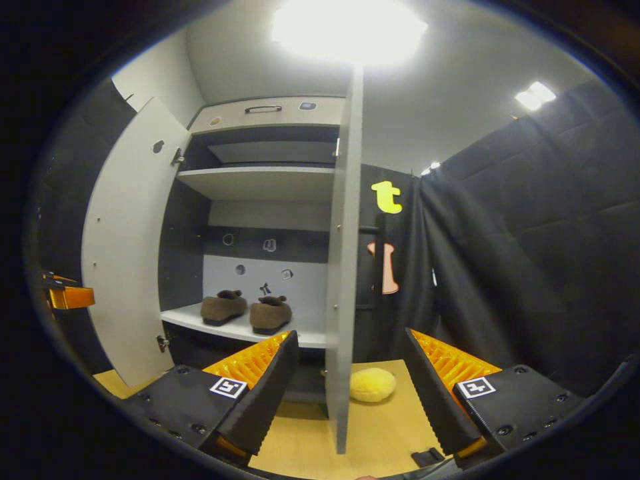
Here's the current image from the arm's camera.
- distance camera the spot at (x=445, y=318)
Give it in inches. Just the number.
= 36.9
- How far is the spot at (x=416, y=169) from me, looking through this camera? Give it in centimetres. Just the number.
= 139.6
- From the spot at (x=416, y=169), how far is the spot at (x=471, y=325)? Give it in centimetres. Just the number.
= 125.4
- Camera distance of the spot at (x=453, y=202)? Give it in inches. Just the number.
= 40.6
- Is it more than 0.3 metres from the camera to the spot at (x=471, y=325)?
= yep
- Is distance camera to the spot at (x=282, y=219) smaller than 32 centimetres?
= nope
